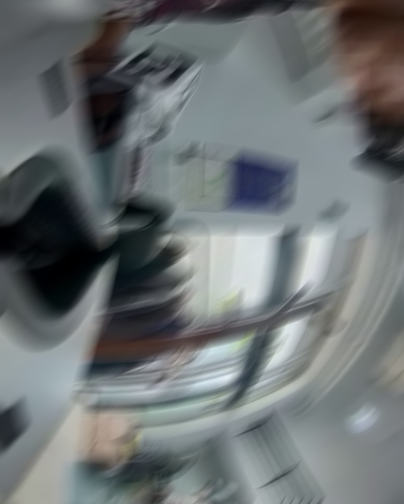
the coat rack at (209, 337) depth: 27 cm
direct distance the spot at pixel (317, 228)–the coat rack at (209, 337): 134 cm
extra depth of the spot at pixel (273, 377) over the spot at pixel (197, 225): 178 cm
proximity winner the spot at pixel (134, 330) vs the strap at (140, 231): the strap at (140, 231)
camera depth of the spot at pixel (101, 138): 11 cm
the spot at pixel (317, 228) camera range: 116 cm
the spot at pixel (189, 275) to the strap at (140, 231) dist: 77 cm
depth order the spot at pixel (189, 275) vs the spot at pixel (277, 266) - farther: the spot at pixel (277, 266)
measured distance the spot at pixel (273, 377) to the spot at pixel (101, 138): 402 cm
